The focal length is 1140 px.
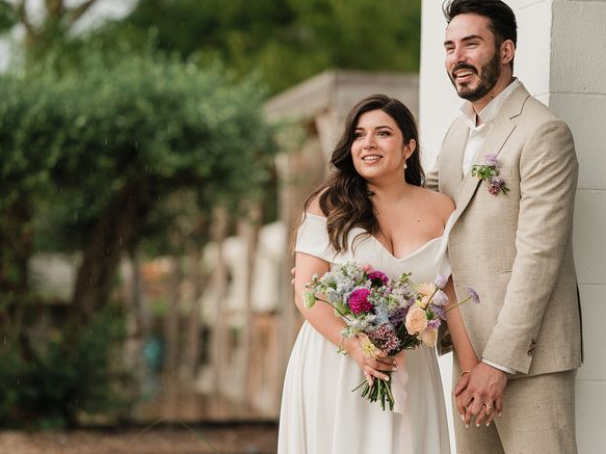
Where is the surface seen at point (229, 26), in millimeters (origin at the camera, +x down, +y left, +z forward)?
(-3294, 1212, 18623)

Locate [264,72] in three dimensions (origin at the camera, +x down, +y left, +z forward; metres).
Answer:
(-2.39, 0.59, 17.54)

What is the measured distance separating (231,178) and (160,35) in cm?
959

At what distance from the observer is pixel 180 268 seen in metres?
13.3

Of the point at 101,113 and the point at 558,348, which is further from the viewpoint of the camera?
the point at 101,113

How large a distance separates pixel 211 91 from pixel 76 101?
3.91 feet

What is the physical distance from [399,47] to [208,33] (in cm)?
320

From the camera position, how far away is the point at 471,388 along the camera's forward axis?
11.7 ft

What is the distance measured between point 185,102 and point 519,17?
5.12 m

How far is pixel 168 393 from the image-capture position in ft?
45.5

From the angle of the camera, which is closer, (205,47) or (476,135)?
(476,135)

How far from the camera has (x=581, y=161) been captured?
4079mm

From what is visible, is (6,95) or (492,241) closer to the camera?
(492,241)

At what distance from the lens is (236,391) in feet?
42.7

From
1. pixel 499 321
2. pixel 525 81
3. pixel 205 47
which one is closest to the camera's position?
pixel 499 321

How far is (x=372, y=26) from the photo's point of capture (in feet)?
60.1

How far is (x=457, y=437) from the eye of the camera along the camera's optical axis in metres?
3.94

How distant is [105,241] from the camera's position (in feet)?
31.7

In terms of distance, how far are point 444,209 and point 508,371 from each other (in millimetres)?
598

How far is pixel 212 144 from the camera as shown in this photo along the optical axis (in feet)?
29.9

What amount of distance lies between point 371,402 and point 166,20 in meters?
15.4

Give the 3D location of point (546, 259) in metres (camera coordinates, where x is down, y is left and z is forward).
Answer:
(0.10, -0.75, 3.50)

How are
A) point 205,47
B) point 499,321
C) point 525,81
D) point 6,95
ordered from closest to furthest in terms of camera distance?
point 499,321
point 525,81
point 6,95
point 205,47
